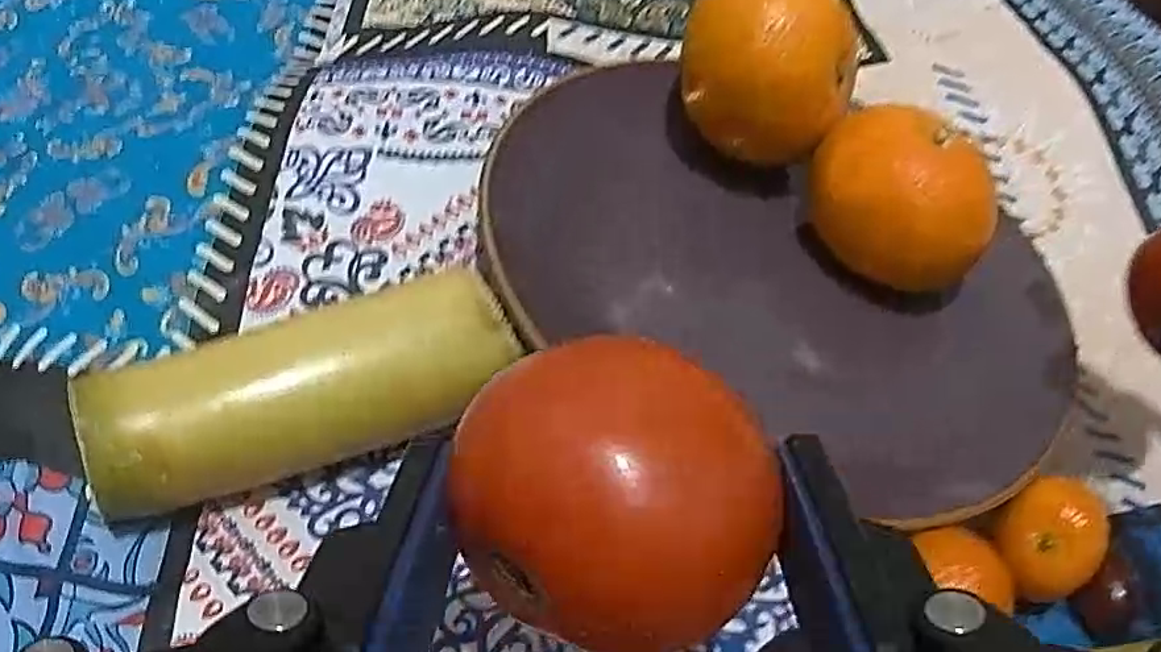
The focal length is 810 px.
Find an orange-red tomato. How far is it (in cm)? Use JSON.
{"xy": [610, 494], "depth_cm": 9.2}
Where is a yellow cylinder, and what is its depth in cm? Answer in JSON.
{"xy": [294, 394], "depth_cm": 16.9}
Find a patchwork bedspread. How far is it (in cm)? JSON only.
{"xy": [91, 137], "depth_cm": 24.2}
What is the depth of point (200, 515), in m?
0.165
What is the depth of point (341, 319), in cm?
18.2
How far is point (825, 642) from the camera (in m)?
0.083
